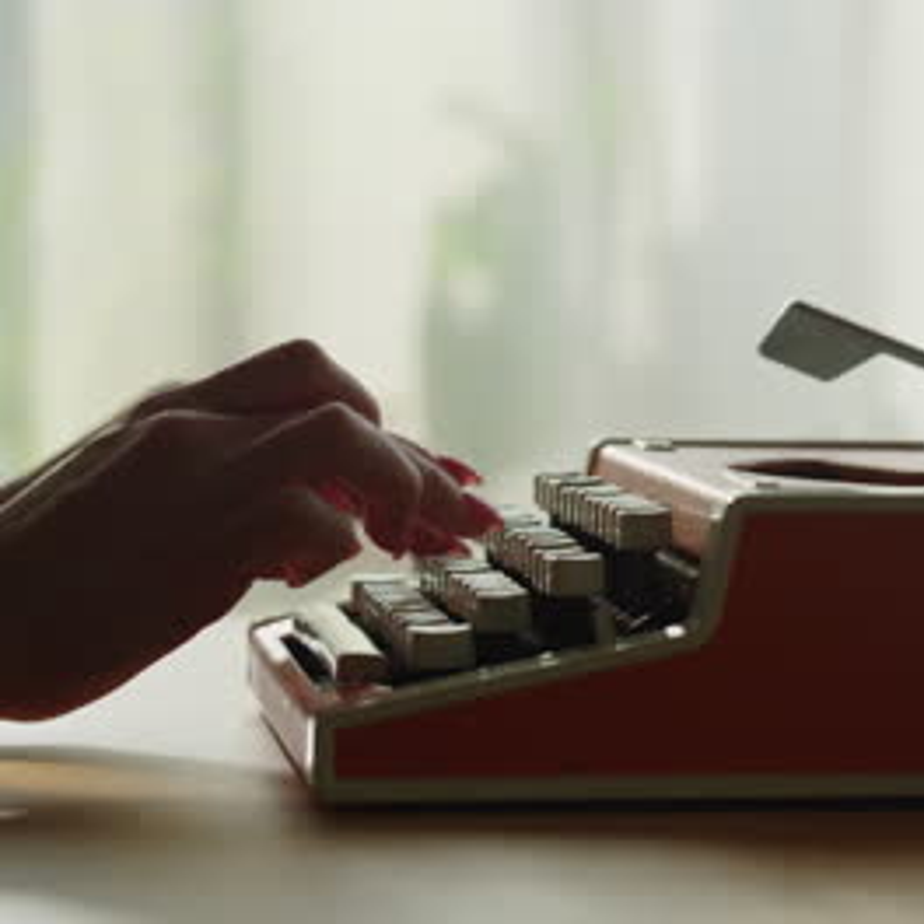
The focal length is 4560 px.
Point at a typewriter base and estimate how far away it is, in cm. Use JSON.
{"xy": [841, 684], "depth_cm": 120.0}
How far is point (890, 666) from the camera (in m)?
1.20
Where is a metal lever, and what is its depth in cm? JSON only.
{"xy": [862, 344], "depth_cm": 138.3}
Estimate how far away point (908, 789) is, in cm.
120.5
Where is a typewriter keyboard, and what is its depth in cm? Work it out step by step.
Pixel: (512, 589)
Edge pixels: (302, 656), (670, 540)
Size in the image = √((670 - 302)² + (656 - 540)²) = 386 px
Physical size ≈ 10.6 cm
Depth = focal length · physical size / size in the image = 4560 · 10.6 / 386 = 125.2 cm
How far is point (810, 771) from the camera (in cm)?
119.9
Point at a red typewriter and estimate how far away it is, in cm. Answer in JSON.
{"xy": [880, 631], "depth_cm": 120.4}
